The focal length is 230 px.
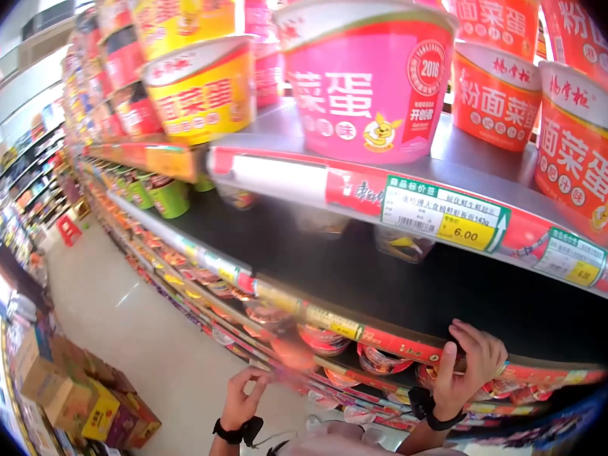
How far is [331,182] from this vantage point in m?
0.160

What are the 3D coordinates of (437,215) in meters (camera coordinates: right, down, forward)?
(0.084, -0.008, 0.131)

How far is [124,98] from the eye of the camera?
25.2 centimetres

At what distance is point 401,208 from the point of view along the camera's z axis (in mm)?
142

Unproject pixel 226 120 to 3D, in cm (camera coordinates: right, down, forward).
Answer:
(-8.1, -11.3, 21.8)

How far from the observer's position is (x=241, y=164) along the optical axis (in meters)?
0.195

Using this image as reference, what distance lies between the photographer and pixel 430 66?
9.5 centimetres

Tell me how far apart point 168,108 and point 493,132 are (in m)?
0.352

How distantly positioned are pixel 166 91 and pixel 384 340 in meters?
0.406

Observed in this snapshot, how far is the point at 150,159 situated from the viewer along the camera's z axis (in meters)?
0.289

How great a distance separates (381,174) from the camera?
0.468ft

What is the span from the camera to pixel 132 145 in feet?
1.033

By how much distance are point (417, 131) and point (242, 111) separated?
0.189m

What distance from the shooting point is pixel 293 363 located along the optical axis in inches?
24.67

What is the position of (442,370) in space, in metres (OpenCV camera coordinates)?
(0.171, 0.175, 0.209)
